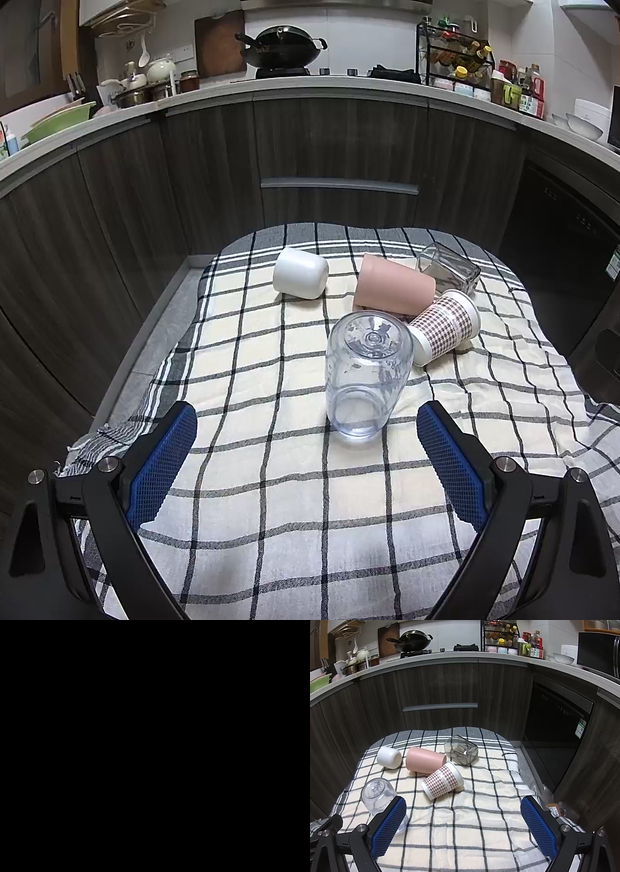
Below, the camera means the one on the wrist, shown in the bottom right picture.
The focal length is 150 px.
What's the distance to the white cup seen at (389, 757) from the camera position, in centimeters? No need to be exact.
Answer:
40 cm
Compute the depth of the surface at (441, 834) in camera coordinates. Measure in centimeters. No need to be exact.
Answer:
26 cm
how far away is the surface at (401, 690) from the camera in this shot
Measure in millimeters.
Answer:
968 mm
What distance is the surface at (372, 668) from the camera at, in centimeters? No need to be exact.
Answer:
81 cm
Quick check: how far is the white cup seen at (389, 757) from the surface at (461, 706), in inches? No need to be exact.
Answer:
30 in
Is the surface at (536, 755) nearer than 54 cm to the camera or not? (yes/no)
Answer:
no
